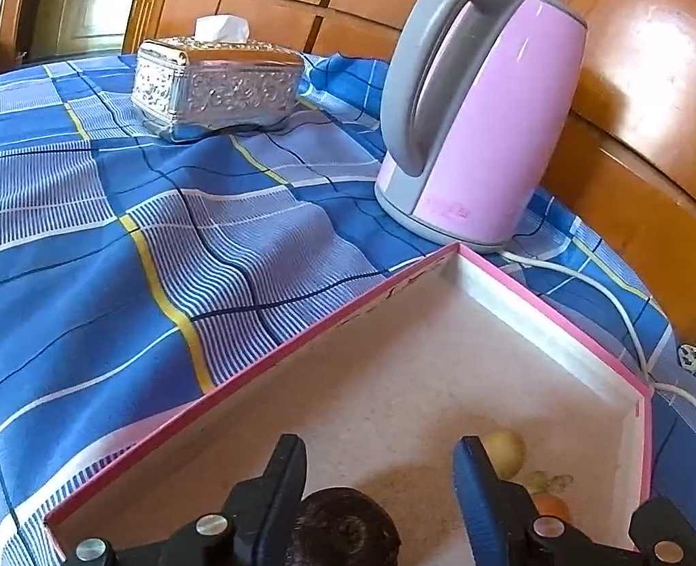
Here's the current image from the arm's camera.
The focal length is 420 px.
Q1. How far does the silver tissue box seen at (215, 86) sit from the dark round fruit seen at (342, 545)?
A: 7 in
B: 16 in
A1. B

Q2. closer one? the yellowish round fruit seen at (506, 452) / the silver tissue box seen at (215, 86)
A: the silver tissue box
B: the yellowish round fruit
A2. B

Q3. What's the camera's distance to the pink-rimmed tray seen at (273, 362)?
A: 6 in
B: 9 in
C: 4 in
A3. A

Q4. Depth to the pink kettle seen at (484, 113), please.
A: 7 in
B: 12 in
C: 18 in
D: 5 in
A4. B

Q5. which of point (195, 315) and the dark round fruit seen at (342, 545) does the camera see from farther away
A: point (195, 315)
B: the dark round fruit seen at (342, 545)
A5. A

